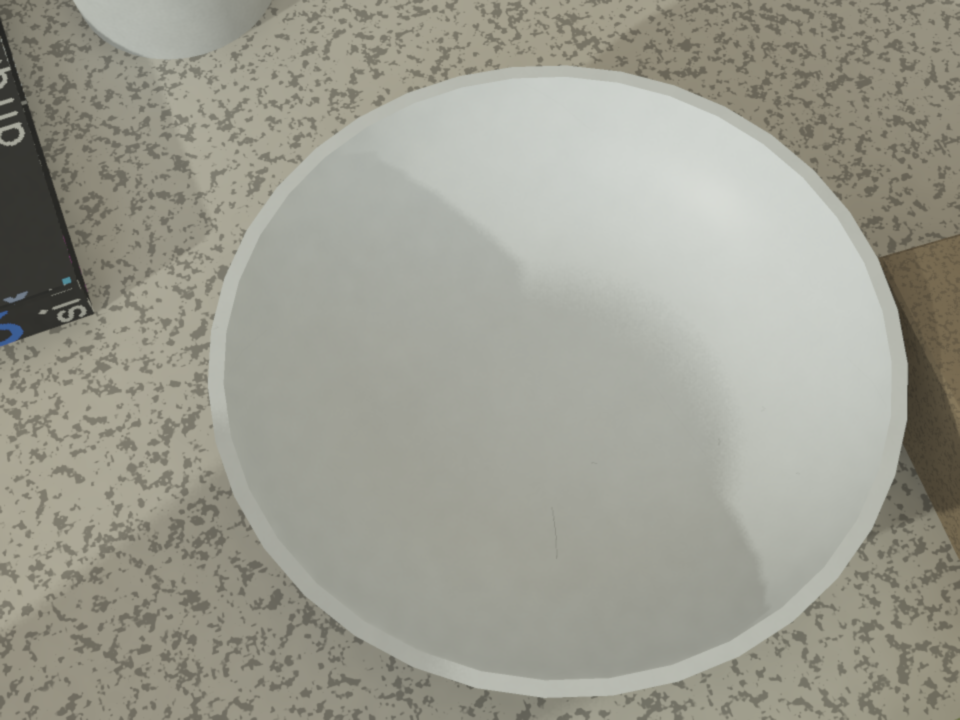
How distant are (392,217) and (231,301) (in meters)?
0.047

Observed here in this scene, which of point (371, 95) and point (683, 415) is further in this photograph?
point (371, 95)

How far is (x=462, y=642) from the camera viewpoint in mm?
256

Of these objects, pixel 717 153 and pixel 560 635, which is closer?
pixel 560 635

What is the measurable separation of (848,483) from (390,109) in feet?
0.396

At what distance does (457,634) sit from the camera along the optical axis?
25.9 cm

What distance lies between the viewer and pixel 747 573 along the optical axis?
265 mm

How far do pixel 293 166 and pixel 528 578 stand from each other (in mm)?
115

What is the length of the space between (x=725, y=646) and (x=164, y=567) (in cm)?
11.6

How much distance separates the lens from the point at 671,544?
0.914 feet

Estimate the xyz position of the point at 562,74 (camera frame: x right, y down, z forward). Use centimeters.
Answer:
(1.8, -6.1, 29.3)

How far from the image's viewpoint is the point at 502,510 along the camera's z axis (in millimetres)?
283

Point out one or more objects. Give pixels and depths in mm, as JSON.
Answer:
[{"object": "bowl", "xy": [558, 381], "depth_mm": 295}]

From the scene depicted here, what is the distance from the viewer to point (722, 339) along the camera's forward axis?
29.7cm

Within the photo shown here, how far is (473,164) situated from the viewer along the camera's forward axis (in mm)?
304

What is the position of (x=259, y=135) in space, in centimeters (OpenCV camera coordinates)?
(-5.3, -5.4, 32.8)

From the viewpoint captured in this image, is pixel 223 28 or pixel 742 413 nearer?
pixel 742 413

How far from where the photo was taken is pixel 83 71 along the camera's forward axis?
1.104 ft
